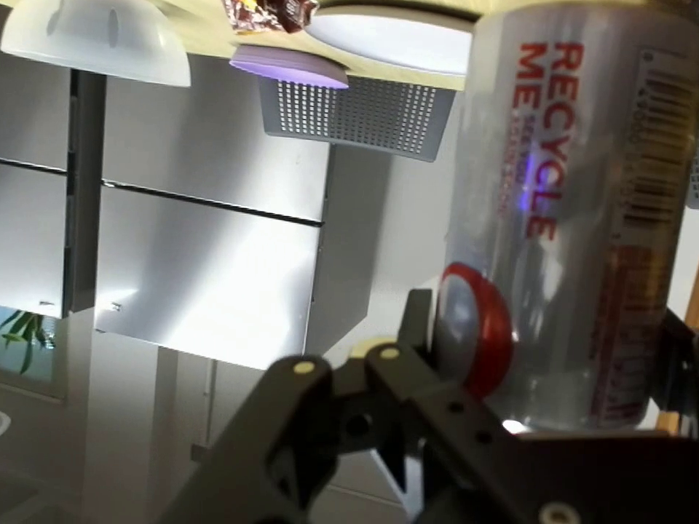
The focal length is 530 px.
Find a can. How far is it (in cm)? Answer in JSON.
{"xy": [585, 81], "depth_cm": 10.9}
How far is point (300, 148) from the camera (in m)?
1.800
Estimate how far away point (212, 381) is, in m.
3.248
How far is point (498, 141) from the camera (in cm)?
11.9
